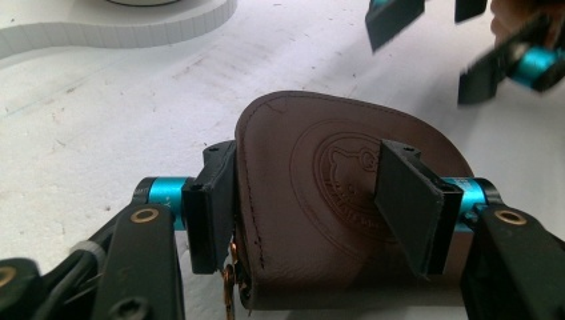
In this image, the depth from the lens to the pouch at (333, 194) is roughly 9.9 centimetres.
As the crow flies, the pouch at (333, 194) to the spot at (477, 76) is 8.2 centimetres.
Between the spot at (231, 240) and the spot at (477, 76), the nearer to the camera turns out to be the spot at (231, 240).
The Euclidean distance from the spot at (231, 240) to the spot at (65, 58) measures 17.4 centimetres.
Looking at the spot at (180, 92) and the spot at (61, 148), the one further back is the spot at (180, 92).
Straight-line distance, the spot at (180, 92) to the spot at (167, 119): 2.3 centimetres.
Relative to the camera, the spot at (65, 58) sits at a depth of 18.0 centimetres.
